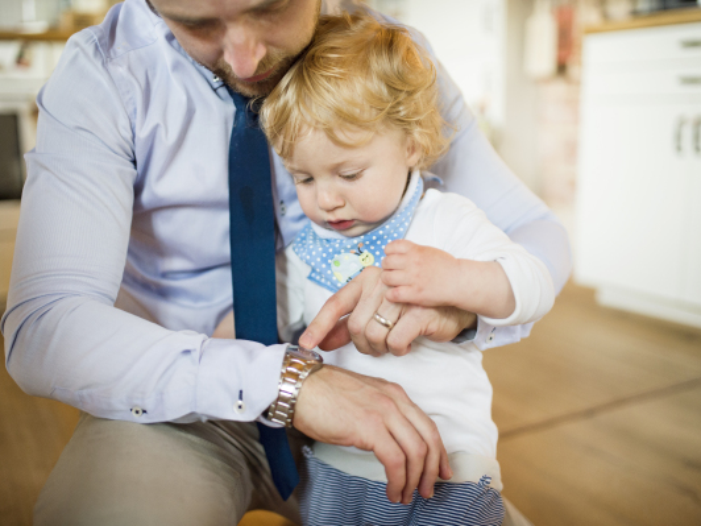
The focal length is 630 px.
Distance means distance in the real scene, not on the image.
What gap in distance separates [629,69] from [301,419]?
2525 mm

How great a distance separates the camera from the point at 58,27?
142 inches

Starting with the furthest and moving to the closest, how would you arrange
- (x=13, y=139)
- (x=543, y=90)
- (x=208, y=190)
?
(x=543, y=90) → (x=13, y=139) → (x=208, y=190)

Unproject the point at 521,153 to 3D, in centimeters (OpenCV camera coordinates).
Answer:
(125, -80, 466)

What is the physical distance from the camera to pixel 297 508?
3.65 feet

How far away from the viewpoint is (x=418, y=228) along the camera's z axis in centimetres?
101

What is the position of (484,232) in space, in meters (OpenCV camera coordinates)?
(0.20, -0.04, 0.93)

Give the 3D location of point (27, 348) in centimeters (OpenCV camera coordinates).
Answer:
(-42, 11, 82)

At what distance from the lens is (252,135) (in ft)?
3.25

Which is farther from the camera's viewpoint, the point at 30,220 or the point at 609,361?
the point at 609,361

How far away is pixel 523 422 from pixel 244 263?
123cm

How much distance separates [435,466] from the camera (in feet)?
2.57

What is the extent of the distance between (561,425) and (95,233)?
1.47 metres

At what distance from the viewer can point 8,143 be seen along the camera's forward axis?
300 cm

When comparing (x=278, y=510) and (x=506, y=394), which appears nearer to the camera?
(x=278, y=510)

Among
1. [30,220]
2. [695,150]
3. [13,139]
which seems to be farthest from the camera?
[13,139]

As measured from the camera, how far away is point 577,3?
4120mm

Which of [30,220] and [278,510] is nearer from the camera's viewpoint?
[30,220]

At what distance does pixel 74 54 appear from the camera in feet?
3.09

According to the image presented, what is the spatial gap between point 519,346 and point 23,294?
1984mm

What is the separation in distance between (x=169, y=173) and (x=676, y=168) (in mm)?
2254

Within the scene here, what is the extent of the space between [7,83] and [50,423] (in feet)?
5.98

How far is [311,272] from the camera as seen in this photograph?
1047 millimetres
